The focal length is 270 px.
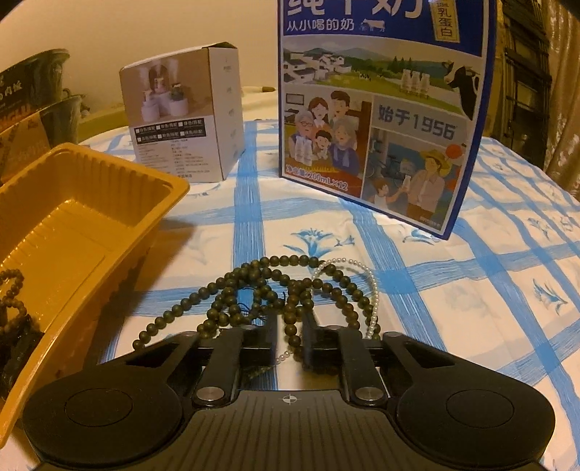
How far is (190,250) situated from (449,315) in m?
0.226

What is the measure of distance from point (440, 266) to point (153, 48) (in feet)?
3.988

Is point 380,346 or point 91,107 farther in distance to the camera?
point 91,107

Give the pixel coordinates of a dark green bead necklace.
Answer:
(254, 290)

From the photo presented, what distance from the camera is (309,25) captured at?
205mm

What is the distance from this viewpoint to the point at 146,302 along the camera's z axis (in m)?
0.190

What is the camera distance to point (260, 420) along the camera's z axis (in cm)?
4.9

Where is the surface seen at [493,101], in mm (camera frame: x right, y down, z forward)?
(613, -448, 543)

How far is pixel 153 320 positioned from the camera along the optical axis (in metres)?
0.178

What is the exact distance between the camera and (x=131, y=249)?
6.63 inches

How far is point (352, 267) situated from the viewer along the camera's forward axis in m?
0.217

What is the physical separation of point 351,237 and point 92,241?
26.1 centimetres

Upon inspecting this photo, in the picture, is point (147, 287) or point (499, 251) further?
point (499, 251)

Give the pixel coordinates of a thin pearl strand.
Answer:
(373, 290)

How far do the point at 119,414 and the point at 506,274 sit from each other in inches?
11.74

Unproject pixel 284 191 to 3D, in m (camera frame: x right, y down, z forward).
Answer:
(-0.005, -0.070, 0.313)

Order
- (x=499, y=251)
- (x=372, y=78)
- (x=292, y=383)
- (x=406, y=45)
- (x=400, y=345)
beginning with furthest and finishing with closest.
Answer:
(x=499, y=251)
(x=372, y=78)
(x=406, y=45)
(x=292, y=383)
(x=400, y=345)

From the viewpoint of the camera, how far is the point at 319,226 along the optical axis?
0.848 feet

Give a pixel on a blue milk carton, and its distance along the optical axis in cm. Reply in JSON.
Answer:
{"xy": [384, 109], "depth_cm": 21.8}

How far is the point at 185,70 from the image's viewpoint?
0.808 ft
